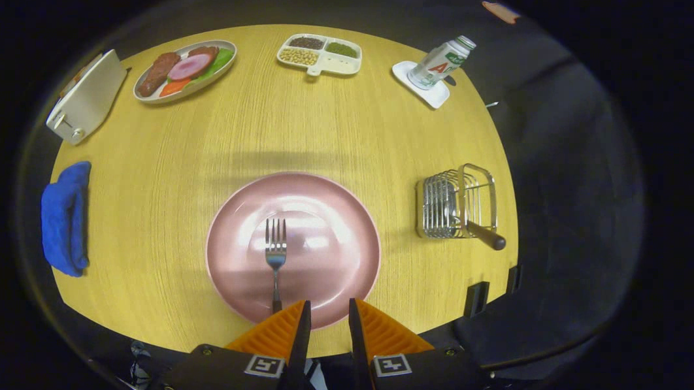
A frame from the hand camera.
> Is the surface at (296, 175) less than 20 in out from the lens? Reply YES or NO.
YES
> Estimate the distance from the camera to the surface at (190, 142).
9 in
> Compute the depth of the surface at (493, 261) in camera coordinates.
14 in
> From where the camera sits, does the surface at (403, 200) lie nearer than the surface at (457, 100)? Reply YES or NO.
YES
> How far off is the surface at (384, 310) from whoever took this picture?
10 in
